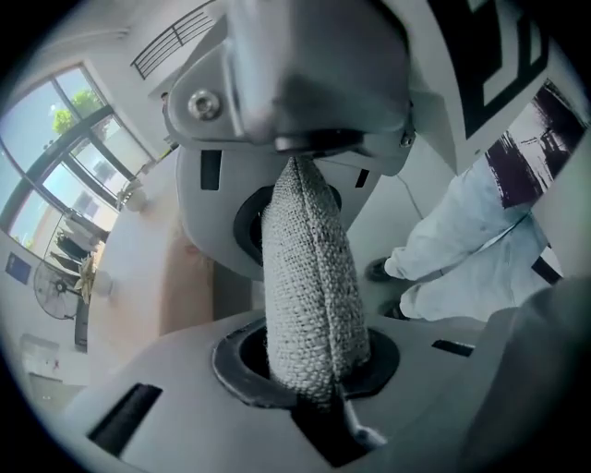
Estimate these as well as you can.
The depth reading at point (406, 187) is 35.5in.
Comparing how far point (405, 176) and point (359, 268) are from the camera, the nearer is point (359, 268).
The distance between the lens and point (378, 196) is 36.1in.
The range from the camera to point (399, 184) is 36.5in.
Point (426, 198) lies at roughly 32.5in from the camera.
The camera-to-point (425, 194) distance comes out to 33.1in.
